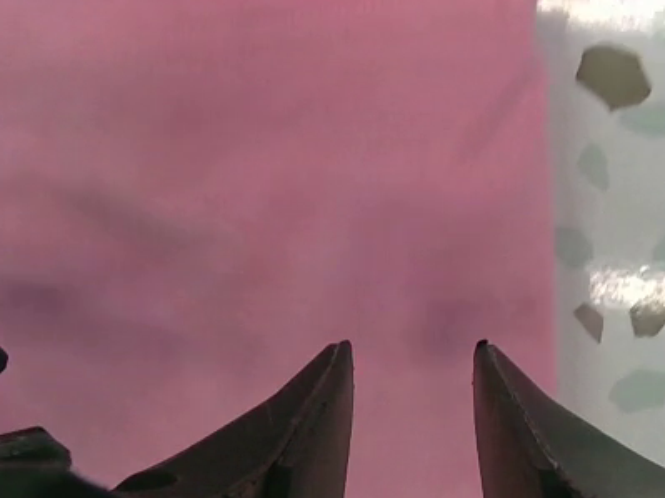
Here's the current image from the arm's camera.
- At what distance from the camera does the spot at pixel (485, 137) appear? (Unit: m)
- 0.177 metres
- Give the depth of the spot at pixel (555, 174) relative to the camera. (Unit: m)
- 0.185 metres
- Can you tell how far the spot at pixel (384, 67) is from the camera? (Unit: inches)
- 7.0 inches
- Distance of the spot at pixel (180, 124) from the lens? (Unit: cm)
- 19.7 centimetres
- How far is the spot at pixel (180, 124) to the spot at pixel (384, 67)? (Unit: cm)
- 6.1 centimetres
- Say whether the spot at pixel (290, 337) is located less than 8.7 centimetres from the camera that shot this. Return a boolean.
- false
